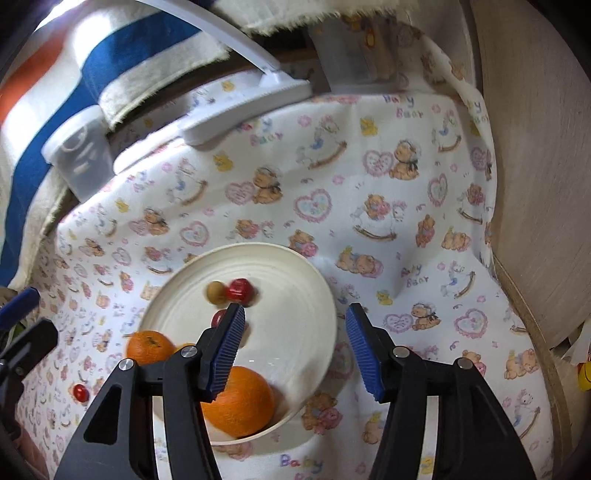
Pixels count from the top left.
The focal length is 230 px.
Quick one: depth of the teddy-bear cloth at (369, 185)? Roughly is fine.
Looks like 19 cm.

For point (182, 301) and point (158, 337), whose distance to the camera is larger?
Point (182, 301) is further.

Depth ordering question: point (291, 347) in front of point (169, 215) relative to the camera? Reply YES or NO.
YES

